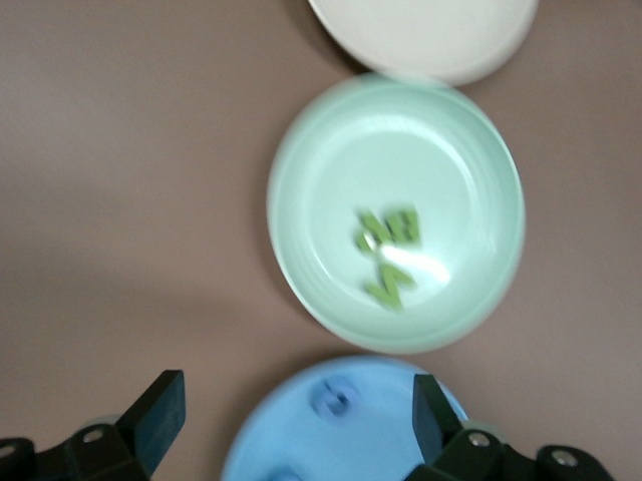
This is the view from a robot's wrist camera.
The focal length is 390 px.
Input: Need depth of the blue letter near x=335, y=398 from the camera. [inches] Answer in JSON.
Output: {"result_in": 11.7}
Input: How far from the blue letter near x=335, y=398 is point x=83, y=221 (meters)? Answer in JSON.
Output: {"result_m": 0.219}
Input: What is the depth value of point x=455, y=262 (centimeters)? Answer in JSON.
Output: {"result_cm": 30.7}
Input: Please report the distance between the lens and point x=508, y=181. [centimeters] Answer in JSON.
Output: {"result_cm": 30.4}
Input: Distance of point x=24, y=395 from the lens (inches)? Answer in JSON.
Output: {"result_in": 10.0}
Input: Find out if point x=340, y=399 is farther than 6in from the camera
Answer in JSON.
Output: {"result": true}
